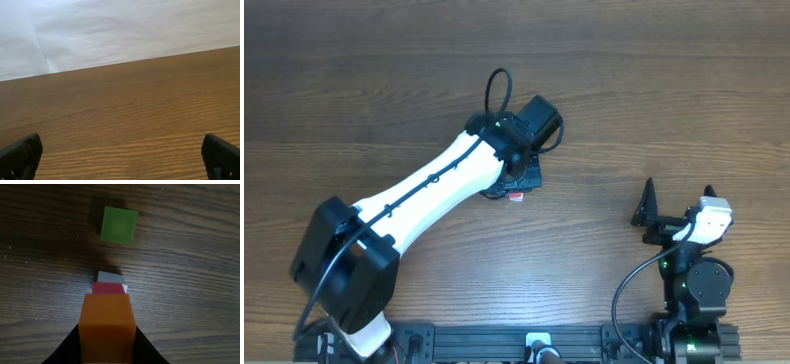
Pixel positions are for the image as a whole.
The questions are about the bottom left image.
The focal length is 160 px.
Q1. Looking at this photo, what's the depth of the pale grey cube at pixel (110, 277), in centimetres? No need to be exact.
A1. roughly 16cm

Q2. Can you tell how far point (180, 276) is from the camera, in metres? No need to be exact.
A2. roughly 0.18m

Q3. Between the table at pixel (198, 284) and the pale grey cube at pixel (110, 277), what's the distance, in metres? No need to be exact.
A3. roughly 0.10m

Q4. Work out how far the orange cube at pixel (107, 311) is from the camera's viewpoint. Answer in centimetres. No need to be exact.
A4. roughly 8cm

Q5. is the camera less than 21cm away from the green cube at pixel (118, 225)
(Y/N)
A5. Y

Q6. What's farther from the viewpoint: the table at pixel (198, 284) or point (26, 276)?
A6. the table at pixel (198, 284)

